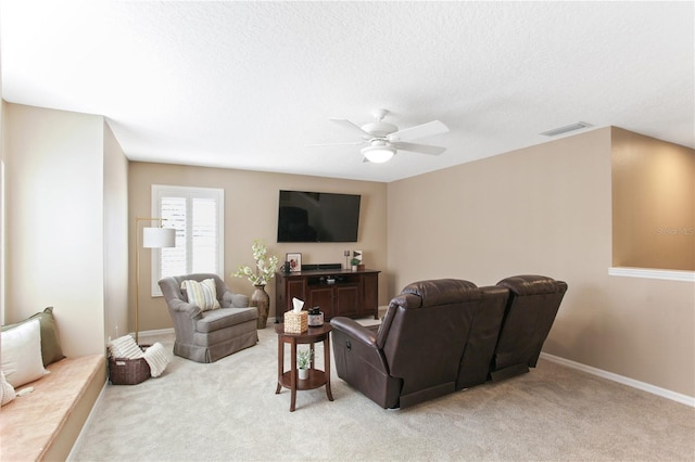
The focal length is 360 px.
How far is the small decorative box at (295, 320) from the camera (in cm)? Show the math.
Edges: (283, 322), (308, 322)
Physical span ≈ 22.1 cm
Span in pixels = 308 - 283 = 25 px
Depth = focal length · physical span / span in pixels = 360 · 22.1 / 25 = 318.2 cm
